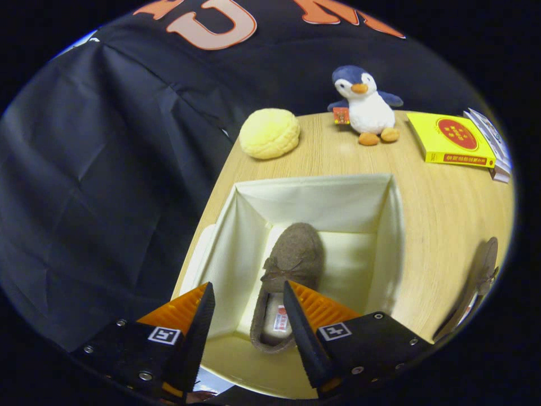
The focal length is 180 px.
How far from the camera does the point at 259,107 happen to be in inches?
28.50

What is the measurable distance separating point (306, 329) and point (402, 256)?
106mm

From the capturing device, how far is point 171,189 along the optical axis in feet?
2.349

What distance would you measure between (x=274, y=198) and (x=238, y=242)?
0.290 ft

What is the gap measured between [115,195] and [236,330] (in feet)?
2.057

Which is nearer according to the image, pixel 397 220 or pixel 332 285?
pixel 397 220

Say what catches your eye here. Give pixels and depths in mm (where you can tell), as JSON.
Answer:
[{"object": "table", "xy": [444, 214]}, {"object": "yellow book", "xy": [453, 141]}, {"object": "plush penguin", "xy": [365, 104], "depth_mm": 329}, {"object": "yellow bun-shaped cushion", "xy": [270, 133], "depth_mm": 425}, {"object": "open storage box", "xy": [391, 225], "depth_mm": 160}]

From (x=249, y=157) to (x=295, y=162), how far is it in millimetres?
171

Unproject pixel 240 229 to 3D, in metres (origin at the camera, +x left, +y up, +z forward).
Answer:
(0.042, -0.044, 0.262)

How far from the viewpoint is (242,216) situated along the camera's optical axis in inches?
10.44

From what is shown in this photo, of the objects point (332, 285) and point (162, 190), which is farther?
point (162, 190)

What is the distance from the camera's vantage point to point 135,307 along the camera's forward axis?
477mm

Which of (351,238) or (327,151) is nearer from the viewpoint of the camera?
(351,238)

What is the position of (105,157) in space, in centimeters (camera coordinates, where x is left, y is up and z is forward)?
(58.0, 20.3, 44.4)

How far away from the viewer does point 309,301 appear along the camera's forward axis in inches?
4.03

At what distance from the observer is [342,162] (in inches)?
16.27

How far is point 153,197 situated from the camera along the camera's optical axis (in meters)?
0.637

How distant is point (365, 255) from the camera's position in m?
0.250
